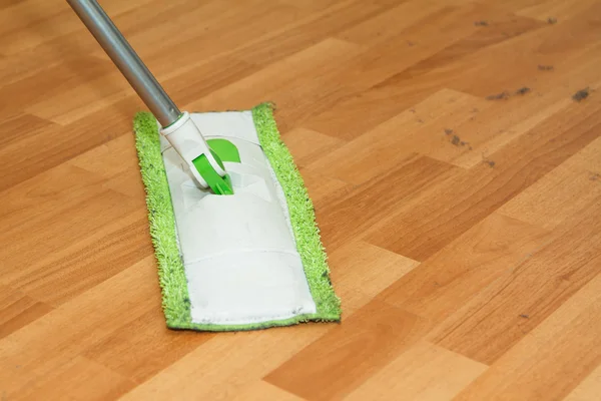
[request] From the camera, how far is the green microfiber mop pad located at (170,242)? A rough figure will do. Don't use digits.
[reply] one hundred eighty-one centimetres
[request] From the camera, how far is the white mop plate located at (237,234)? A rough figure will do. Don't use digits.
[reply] one hundred seventy-five centimetres
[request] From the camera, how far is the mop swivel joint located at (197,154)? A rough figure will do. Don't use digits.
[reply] one hundred eighty-four centimetres
